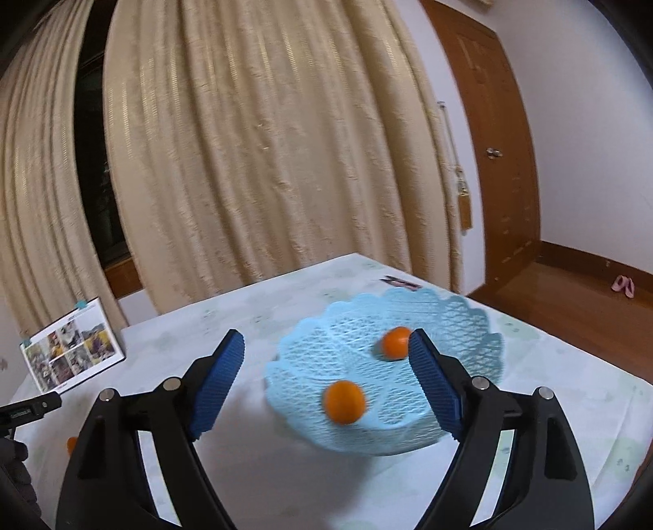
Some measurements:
pixel (x=182, y=197) distance to camera (inches): 22.8
nearer of pixel (x=391, y=466) and pixel (x=465, y=109): pixel (x=391, y=466)
sensor-to-pixel (x=346, y=213) distance (inches): 33.2
